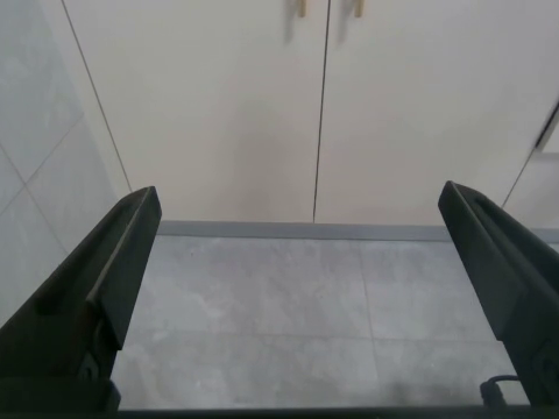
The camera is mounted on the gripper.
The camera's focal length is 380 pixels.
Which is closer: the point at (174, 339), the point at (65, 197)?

It's the point at (65, 197).

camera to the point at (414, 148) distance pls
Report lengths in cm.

Around 76.5 cm.

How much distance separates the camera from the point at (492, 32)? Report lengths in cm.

Around 60.4 cm.

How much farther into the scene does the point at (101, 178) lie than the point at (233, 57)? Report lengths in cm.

Just about 14.2 cm.

